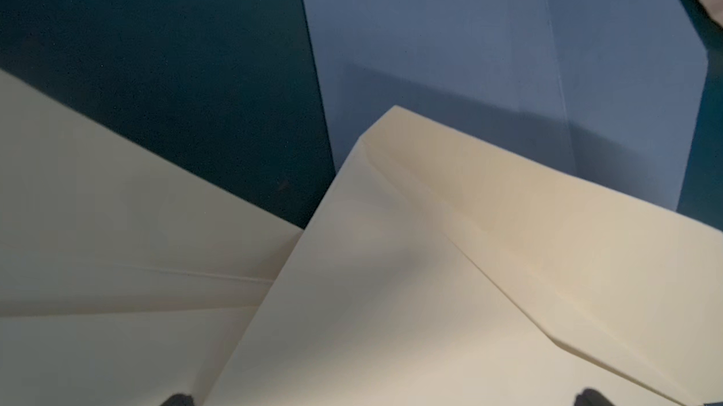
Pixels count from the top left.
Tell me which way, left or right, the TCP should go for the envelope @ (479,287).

right

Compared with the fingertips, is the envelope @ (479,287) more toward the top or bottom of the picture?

top

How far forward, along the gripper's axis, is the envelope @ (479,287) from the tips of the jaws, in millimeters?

49 millimeters

